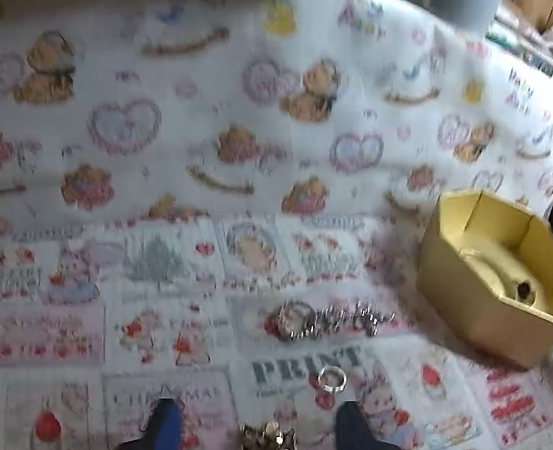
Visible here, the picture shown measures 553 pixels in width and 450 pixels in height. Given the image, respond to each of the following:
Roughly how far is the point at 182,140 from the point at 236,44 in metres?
0.06

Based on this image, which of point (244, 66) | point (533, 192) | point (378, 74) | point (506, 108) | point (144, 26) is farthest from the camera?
point (533, 192)

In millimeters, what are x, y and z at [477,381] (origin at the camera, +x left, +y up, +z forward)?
(-109, -77, 172)

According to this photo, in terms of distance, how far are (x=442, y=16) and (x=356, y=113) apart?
91mm

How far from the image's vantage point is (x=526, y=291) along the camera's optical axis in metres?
0.23

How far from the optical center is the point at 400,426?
145mm

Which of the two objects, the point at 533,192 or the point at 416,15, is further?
the point at 533,192

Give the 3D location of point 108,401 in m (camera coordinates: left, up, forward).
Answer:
(0.066, -0.067, 0.129)

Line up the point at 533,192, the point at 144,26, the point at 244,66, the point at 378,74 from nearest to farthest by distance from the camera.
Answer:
the point at 144,26
the point at 244,66
the point at 378,74
the point at 533,192

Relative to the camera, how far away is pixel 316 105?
0.20 metres

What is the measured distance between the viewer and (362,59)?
18.9cm

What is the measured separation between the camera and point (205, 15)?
0.15 metres

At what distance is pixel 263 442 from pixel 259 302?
0.07m

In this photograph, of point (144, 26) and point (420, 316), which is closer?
point (144, 26)

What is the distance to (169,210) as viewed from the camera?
8.77 inches

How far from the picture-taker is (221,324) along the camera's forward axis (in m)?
0.17

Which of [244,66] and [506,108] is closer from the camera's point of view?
[244,66]

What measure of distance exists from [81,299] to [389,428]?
0.502ft

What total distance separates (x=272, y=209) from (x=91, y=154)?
0.12 metres

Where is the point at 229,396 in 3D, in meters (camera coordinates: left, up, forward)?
(0.019, -0.069, 0.143)

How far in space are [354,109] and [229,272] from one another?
114 mm

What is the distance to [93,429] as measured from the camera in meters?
0.12

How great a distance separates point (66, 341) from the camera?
0.14 metres
